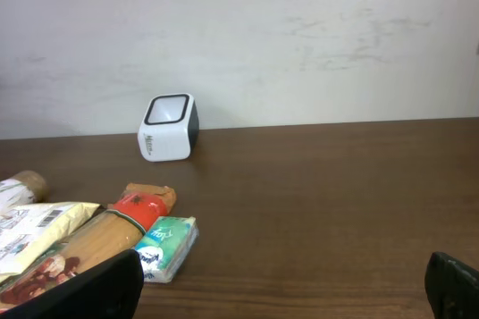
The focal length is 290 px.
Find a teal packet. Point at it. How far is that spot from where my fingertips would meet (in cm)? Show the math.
Where the fingertips would meet: pixel (281, 266), depth ≈ 9.5 cm
Teal packet: pixel (163, 247), depth ≈ 30.3 cm
Ahead = object depth - fingertip depth = 30.3 - 9.5 = 20.8 cm
Right of the fingertips ≈ -12.5 cm
Down from the fingertips ≈ 5.7 cm
Straight-line distance = √(ahead² + right² + down²) = √(20.8² + (-12.5)² + 5.7²) = 24.9 cm
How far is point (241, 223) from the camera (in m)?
0.37
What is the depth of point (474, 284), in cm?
7.2
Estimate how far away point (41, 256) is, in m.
0.30
